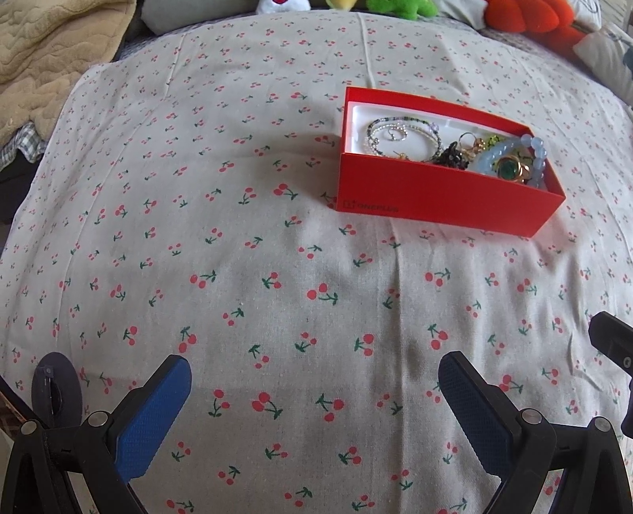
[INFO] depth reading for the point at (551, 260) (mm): 189
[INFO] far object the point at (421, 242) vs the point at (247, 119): point at (247, 119)
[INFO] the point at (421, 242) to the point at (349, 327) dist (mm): 82
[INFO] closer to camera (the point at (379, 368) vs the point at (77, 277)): point at (379, 368)
